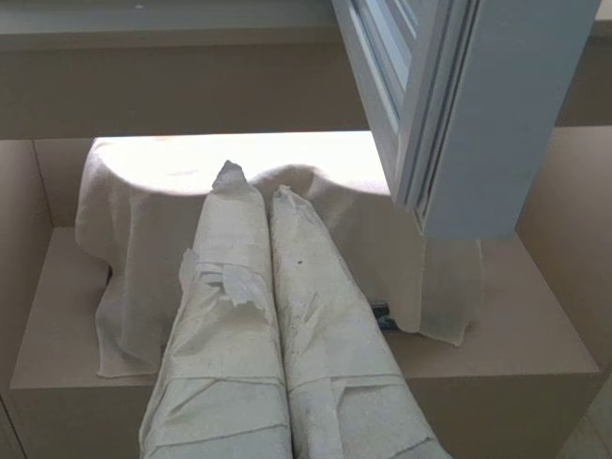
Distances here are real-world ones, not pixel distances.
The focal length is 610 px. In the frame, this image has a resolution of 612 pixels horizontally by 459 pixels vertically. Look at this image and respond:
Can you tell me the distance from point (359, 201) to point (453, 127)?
527 mm

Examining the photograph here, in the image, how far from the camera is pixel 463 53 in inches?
8.72

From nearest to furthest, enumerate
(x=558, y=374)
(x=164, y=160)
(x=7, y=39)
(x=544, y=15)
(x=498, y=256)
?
(x=544, y=15)
(x=7, y=39)
(x=164, y=160)
(x=558, y=374)
(x=498, y=256)

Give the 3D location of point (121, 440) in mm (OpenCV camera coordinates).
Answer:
(-279, 319, 881)

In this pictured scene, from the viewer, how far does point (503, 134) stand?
0.239 metres

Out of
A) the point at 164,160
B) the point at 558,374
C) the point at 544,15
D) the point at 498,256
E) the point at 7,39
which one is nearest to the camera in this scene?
the point at 544,15

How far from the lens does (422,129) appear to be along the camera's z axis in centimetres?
24.9

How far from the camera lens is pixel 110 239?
0.825 m

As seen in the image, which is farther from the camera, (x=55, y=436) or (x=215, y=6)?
(x=55, y=436)

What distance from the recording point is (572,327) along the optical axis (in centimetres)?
96.9

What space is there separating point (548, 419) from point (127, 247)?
2.262ft

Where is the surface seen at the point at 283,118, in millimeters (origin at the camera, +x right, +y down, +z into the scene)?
(-23, -102, 567)

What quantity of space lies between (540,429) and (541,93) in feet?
2.931

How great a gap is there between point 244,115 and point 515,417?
67.6 cm

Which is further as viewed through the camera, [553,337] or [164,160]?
[553,337]

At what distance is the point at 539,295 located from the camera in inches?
39.78

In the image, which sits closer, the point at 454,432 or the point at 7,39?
the point at 7,39

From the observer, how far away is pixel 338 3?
17.12 inches

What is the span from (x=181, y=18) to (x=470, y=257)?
0.519 meters

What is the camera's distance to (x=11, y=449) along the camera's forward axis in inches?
33.93

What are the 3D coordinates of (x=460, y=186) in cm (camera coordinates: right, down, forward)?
(6.0, -1.7, 25.4)

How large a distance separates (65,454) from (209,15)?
2.327 feet

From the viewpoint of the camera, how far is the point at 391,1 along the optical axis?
1.140ft
